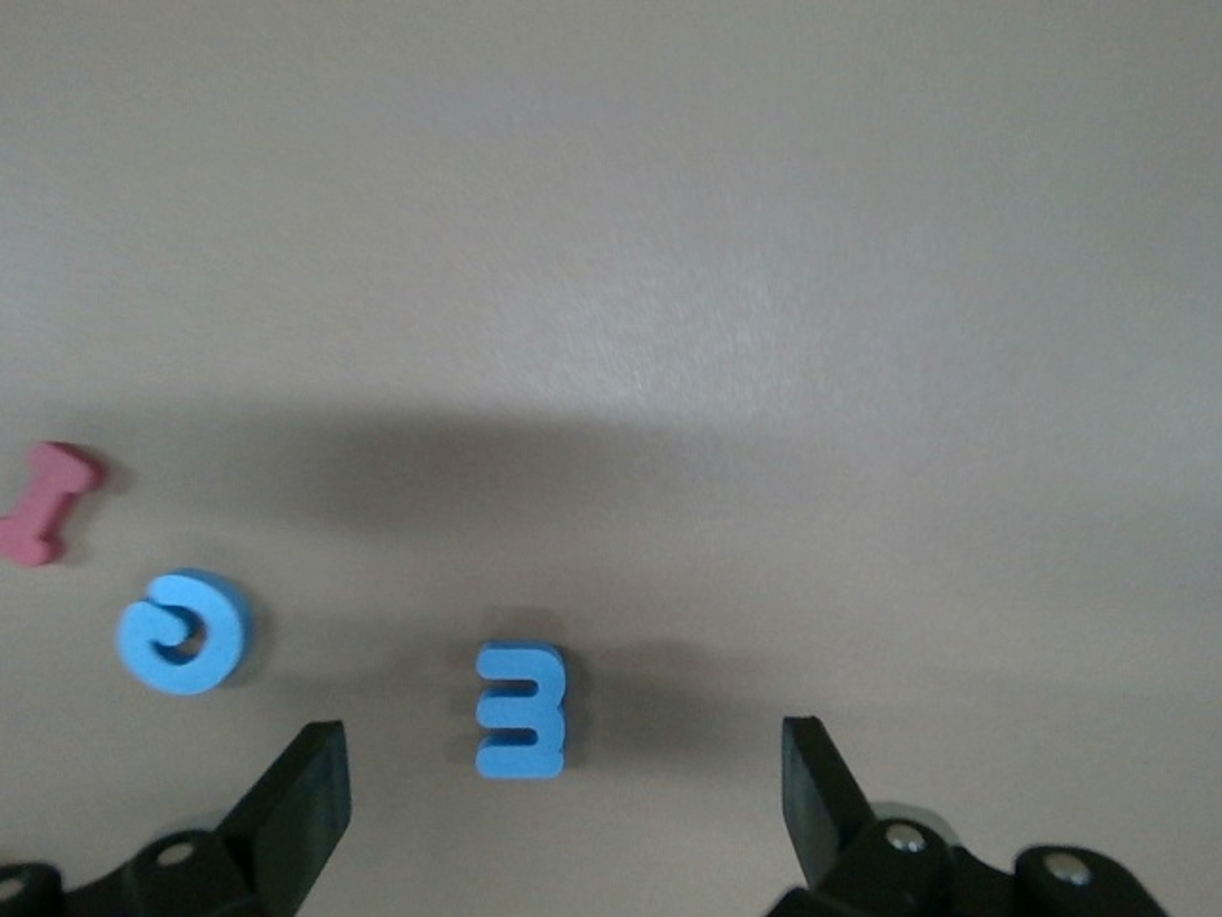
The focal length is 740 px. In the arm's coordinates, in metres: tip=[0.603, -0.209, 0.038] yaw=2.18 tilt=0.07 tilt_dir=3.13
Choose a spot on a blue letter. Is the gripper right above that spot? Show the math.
Blue letter: at (524, 749)
Spot straight below the gripper: (568, 676)
Gap right in the picture ≈ -0.013 m
Gap up in the picture ≈ -0.020 m
Picture right, in the arm's axes = (cos(yaw), sin(yaw)) = (cos(2.18), sin(2.18)) = (-0.572, 0.820)
Picture up, in the arm's axes = (-sin(yaw), cos(yaw)) = (-0.820, -0.572)
Move = gap right × picture right + gap up × picture up = -0.013 × (-0.572, 0.820) + (-0.020) × (-0.820, -0.572) = (0.024, 0.001) m
Target = tip + move = (0.603, -0.209) + (0.024, 0.001) = (0.627, -0.208) m
Length of the move = √(0.024² + 0.001²) = 0.024 m
Lined up (within 0.02 m)? 0.024 ≥ 0.02, so no
